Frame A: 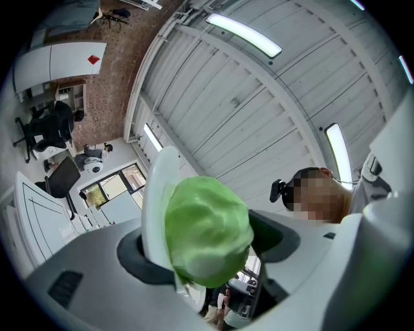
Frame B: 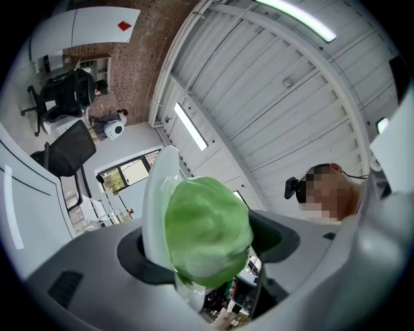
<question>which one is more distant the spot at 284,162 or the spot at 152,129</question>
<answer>The spot at 152,129</answer>
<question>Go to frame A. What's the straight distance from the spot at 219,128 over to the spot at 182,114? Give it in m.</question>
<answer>0.85m</answer>
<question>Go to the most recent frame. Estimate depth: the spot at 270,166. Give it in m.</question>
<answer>1.49m</answer>
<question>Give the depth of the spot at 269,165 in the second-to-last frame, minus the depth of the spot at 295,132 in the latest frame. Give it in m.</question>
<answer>0.37m</answer>
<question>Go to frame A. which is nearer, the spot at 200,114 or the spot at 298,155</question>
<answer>The spot at 298,155</answer>
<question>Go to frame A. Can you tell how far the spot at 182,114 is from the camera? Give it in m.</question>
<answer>1.84m</answer>
